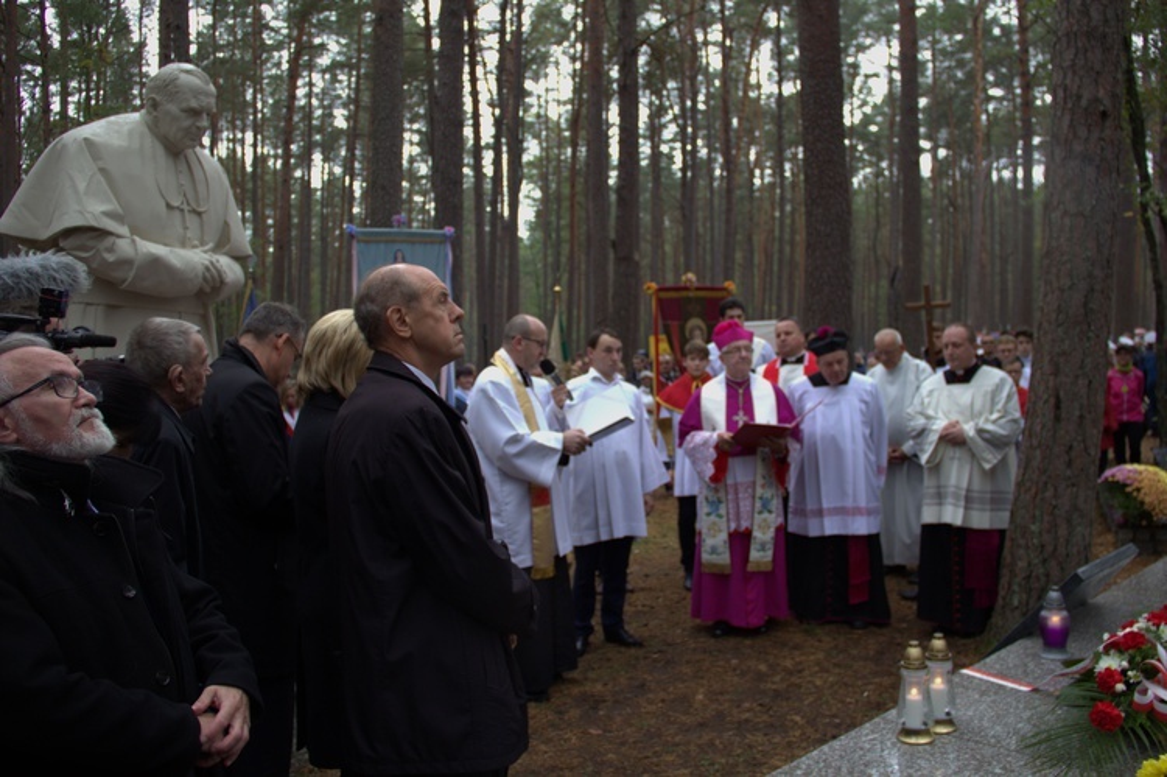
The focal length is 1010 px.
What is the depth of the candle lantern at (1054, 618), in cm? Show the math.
Endpoints: (1054, 586), (1054, 659)
Real span ≈ 34.8 cm
Span in pixels = 659 − 586 = 73 px
Distance from the camera = focal length × real span ÷ span in pixels = 1010 × 34.8 ÷ 73 = 481.5 cm
